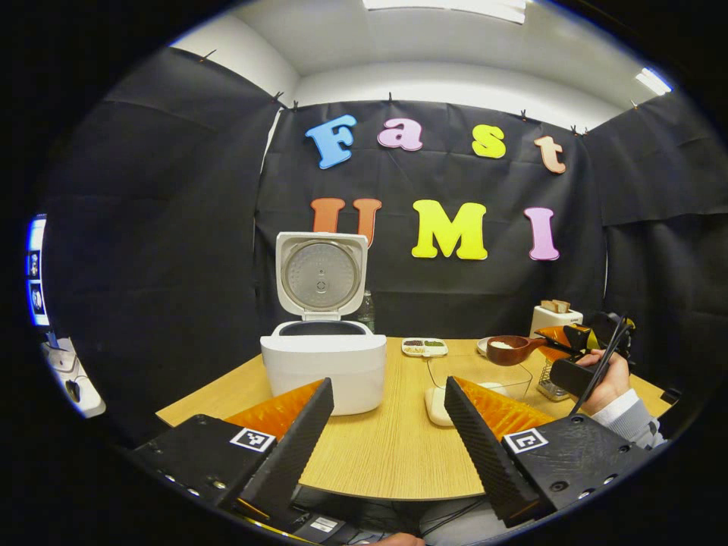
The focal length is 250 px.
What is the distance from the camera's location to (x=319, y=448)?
28.7cm

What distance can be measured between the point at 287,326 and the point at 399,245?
0.645 metres

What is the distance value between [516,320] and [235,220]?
1363 millimetres

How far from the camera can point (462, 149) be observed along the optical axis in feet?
3.198

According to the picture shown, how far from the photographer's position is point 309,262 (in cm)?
56.8

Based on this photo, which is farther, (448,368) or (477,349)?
(477,349)

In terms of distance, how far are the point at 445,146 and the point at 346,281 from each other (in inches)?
36.75

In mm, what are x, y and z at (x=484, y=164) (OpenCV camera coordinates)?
(559, -606, 959)

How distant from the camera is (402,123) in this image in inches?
40.36

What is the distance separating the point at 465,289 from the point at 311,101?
1.507 metres

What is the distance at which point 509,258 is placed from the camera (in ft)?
3.038

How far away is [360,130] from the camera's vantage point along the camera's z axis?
1.058m

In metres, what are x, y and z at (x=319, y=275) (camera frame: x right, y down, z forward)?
(-0.109, 0.007, 0.585)

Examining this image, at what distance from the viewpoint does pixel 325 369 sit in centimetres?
36.3

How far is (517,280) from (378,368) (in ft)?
2.766

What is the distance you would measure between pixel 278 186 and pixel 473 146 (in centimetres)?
99.7

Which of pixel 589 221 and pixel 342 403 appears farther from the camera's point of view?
pixel 589 221

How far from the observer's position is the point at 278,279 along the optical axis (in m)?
0.563

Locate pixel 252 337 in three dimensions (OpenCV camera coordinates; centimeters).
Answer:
(-54.5, 33.8, 103.6)

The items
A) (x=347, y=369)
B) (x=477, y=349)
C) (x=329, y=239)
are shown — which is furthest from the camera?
(x=477, y=349)

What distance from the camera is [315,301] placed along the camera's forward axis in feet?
1.975

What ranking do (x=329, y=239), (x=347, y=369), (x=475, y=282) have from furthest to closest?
1. (x=475, y=282)
2. (x=329, y=239)
3. (x=347, y=369)
